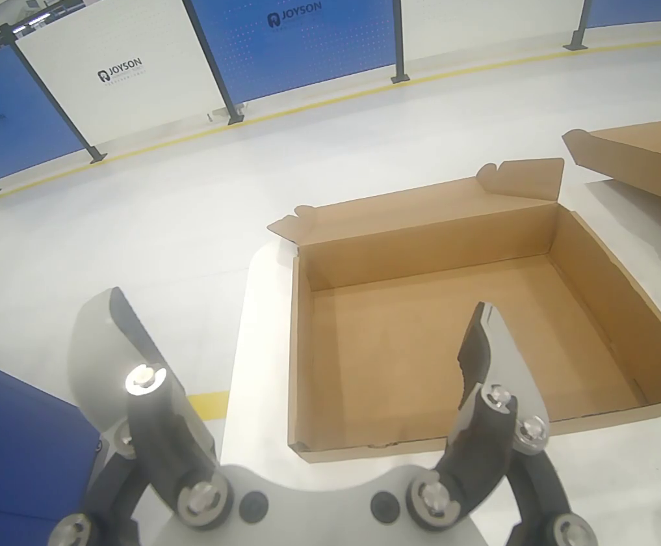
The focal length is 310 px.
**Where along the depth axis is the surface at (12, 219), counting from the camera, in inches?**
Roughly 102.9 in from the viewpoint.

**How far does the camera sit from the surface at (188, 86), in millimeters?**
Roughly 2729 mm.

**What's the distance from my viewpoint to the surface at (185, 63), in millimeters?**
It's 2595 mm away.

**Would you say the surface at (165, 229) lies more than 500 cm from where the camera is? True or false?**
false

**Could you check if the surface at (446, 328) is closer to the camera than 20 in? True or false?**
true

